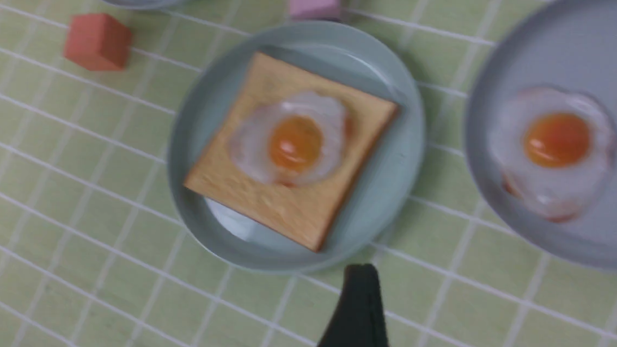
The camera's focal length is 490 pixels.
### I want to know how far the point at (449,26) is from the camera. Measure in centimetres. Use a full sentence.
The z-distance from the camera to the point at (449,26) is 35.8 centimeters.

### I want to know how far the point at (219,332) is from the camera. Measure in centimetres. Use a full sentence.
The z-distance from the camera to the point at (219,332) is 35.8 centimeters.

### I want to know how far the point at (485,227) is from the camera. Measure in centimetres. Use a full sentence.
The z-distance from the camera to the point at (485,227) is 32.5 centimeters.

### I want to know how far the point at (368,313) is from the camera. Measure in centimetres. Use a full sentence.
The z-distance from the camera to the point at (368,313) is 9.5 centimeters.

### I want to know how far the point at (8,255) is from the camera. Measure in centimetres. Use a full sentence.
The z-distance from the camera to the point at (8,255) is 42.1 centimeters.

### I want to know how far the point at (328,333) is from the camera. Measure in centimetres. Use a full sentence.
The z-distance from the camera to the point at (328,333) is 9.2 centimeters.

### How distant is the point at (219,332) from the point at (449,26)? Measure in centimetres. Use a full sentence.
The actual distance between the point at (449,26) and the point at (219,332) is close to 27.7 centimeters.

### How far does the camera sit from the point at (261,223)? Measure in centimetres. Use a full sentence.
In this image, the depth of the point at (261,223) is roughly 36.2 centimeters.

